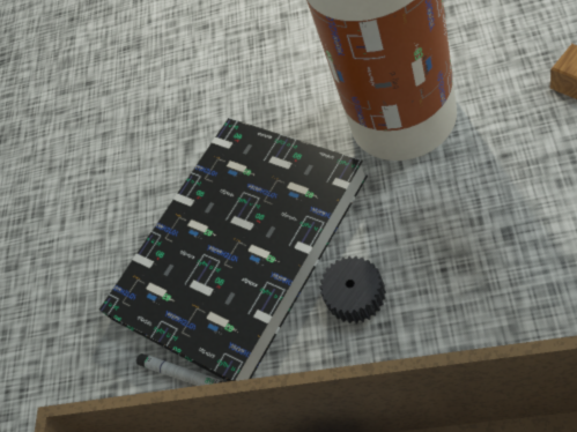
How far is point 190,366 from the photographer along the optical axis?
0.534 m

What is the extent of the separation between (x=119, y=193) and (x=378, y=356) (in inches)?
11.06

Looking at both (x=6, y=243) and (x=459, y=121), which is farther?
(x=6, y=243)

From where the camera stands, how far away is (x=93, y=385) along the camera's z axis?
54.9 centimetres

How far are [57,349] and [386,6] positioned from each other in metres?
0.365

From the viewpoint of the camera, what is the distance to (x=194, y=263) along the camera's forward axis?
552mm

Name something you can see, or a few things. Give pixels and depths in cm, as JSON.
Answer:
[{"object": "book", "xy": [236, 248], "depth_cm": 54.8}, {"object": "pen", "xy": [175, 371], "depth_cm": 52.5}, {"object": "gear", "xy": [353, 289], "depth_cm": 50.6}]

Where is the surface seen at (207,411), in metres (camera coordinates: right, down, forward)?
(-0.046, 0.113, 0.412)

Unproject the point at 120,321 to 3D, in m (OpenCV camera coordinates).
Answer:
(-0.133, 0.084, 0.569)

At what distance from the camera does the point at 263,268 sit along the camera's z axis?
1.749 ft

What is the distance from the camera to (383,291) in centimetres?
51.6

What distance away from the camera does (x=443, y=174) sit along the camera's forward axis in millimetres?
556

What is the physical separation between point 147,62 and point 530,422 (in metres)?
0.485

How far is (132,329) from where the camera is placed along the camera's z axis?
563 mm

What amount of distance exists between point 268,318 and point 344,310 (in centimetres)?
5.4

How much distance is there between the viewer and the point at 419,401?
41.0 centimetres
